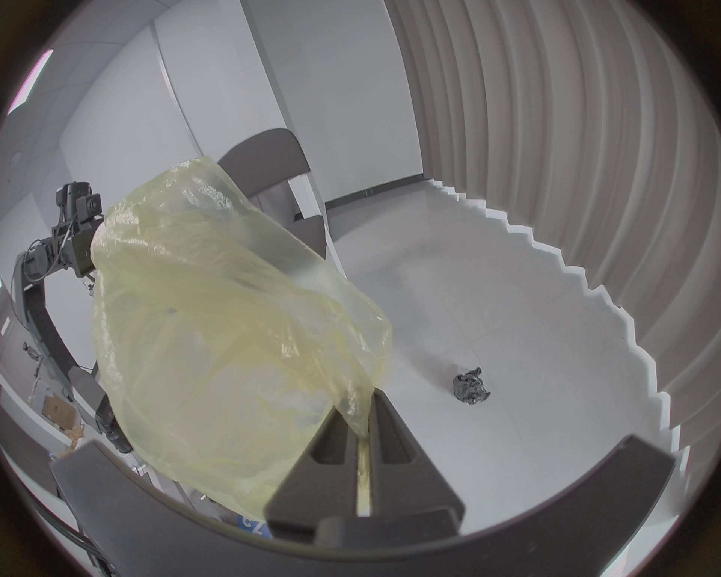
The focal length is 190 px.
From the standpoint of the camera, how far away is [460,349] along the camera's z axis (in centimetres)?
64.4

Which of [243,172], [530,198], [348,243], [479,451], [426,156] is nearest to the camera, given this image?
[479,451]

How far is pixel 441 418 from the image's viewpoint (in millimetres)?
509

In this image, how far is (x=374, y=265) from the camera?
1121 millimetres

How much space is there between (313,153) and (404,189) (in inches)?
38.61

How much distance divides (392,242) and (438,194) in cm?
83.4

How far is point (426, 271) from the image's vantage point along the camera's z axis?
97.6 cm

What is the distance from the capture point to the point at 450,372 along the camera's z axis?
601 millimetres

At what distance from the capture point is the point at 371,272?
42.72 inches

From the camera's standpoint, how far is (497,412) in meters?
0.46

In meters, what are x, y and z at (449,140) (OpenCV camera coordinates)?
(0.719, -1.194, 1.246)

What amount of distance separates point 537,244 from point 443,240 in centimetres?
57.2

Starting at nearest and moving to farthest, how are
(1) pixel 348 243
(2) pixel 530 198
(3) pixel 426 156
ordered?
(2) pixel 530 198 < (1) pixel 348 243 < (3) pixel 426 156

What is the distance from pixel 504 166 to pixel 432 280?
0.89 meters

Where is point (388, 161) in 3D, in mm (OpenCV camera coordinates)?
(284, -1285, 1747)

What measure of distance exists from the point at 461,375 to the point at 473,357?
0.22 meters

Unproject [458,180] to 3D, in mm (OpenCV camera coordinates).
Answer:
(814, -896, 1380)

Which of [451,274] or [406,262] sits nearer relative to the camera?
[451,274]

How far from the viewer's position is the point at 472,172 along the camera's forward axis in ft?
3.81

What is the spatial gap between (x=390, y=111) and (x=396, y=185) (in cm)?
75.4

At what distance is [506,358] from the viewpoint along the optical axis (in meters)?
0.56

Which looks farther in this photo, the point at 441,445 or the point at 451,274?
the point at 451,274

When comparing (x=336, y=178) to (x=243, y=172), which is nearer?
(x=243, y=172)
